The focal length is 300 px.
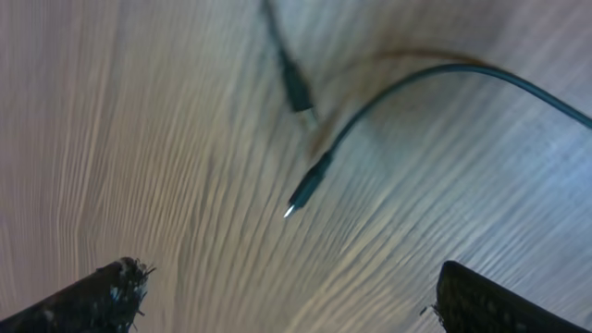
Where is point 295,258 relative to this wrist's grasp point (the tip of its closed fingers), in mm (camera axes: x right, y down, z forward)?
(2, 41, 148)

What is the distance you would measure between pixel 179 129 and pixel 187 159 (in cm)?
2.4

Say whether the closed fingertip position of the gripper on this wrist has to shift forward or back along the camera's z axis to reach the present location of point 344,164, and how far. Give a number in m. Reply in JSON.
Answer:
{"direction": "forward", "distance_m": 0.105}

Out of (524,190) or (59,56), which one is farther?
(59,56)

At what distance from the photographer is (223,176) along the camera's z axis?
225mm

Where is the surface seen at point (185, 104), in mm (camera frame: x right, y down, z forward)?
(-75, -42, 208)

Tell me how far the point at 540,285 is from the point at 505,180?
8.7cm

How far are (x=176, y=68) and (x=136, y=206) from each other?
0.130 m

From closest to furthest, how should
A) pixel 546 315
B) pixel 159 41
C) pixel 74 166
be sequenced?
pixel 546 315
pixel 159 41
pixel 74 166

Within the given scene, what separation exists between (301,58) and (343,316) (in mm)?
213

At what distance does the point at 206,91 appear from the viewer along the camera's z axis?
200mm

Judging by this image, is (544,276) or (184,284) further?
(184,284)

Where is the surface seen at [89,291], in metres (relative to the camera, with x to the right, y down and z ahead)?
(-0.048, 0.030, 0.071)

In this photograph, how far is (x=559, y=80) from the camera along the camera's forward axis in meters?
0.154

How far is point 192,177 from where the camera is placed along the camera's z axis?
0.232 meters

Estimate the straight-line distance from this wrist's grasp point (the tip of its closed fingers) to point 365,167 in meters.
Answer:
0.118

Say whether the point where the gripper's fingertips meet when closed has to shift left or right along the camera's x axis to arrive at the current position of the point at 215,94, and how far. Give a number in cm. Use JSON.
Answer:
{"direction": "left", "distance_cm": 5.1}

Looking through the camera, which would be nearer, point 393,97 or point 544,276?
point 393,97

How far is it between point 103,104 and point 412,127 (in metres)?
0.220

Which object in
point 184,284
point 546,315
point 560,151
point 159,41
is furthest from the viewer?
point 184,284

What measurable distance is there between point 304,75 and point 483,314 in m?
0.147

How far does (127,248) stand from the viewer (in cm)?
28.3

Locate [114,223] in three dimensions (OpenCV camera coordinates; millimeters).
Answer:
(-164, 53, 273)

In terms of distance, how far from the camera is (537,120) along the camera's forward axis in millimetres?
164

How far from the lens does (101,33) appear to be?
0.658 feet

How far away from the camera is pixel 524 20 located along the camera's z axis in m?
0.148

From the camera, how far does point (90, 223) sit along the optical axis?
280mm
